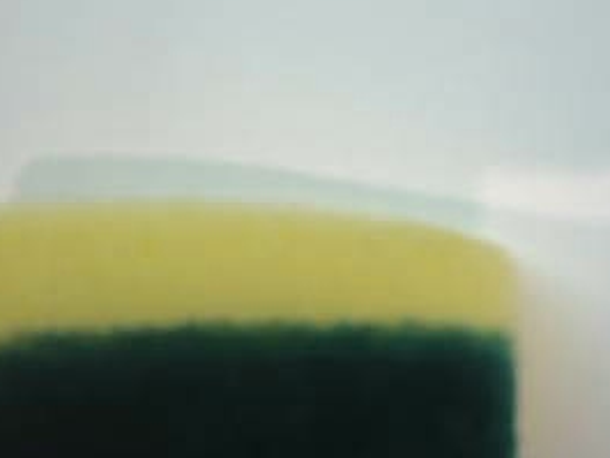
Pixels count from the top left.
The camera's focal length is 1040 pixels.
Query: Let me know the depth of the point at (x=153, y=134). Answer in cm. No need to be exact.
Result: 10 centimeters.
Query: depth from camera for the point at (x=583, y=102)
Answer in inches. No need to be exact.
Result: 3 inches.
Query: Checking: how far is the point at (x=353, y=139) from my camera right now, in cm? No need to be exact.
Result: 9 centimeters.
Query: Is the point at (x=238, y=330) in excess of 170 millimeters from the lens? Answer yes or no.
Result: No.
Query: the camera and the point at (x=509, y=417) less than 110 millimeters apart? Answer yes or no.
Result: Yes.
